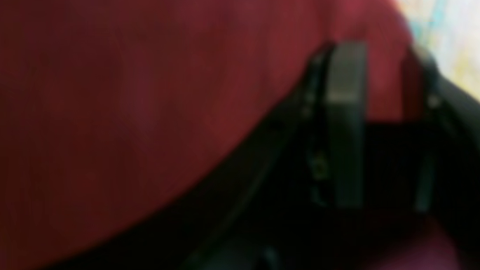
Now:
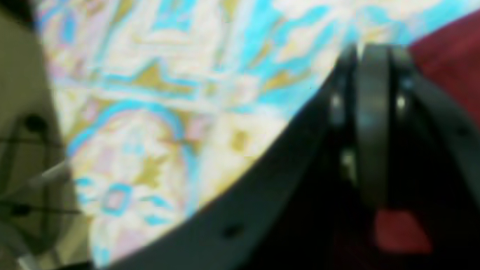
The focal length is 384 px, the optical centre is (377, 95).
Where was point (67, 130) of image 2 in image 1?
out of view
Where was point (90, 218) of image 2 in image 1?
out of view
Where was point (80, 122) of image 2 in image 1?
out of view
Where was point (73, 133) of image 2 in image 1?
out of view
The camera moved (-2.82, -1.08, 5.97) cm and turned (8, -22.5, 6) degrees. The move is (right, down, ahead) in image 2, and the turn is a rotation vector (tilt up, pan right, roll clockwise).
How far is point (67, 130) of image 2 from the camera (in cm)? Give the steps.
Match in image 1: out of view, so can't triangulate
Depth ≈ 18.4 cm
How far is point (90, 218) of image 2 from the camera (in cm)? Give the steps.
Match in image 1: out of view, so can't triangulate
Depth ≈ 16.5 cm
